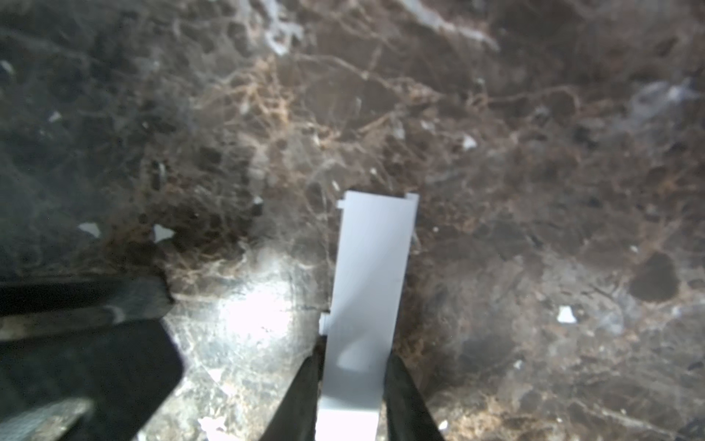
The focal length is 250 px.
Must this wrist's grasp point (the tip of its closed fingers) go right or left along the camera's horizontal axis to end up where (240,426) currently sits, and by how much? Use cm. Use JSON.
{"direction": "left", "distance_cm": 4.7}

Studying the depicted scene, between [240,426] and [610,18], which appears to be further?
[240,426]

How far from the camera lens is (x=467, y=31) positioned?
2.91 inches

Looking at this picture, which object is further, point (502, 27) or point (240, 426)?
point (240, 426)

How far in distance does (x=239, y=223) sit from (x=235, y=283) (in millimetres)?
22

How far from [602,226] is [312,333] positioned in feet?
0.350

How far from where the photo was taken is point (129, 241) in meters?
0.092

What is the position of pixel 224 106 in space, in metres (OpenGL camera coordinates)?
(-0.041, 0.037, -0.081)

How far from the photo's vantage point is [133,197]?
8.9 cm

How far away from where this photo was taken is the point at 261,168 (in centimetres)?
8.5

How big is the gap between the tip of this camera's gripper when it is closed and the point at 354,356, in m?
0.006

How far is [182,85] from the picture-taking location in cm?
8.1

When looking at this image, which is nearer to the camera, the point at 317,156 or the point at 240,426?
the point at 317,156

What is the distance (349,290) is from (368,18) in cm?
8.2

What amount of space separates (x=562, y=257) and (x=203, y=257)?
0.128 metres

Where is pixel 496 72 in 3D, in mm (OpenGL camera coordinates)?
(45, 44, -75)

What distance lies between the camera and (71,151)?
0.087m

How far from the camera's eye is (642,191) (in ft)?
0.261

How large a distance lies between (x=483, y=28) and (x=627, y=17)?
0.040m

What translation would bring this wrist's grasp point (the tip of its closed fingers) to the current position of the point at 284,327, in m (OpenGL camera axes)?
(-0.026, 0.014, 0.000)

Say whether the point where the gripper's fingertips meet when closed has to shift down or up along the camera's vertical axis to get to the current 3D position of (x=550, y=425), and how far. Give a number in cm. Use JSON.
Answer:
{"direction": "down", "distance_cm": 2.2}

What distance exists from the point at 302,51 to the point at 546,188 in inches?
3.49

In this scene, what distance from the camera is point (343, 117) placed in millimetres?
80

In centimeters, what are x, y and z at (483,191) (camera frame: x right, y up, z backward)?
(4.5, 1.1, -8.2)

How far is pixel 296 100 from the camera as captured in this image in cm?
8.0
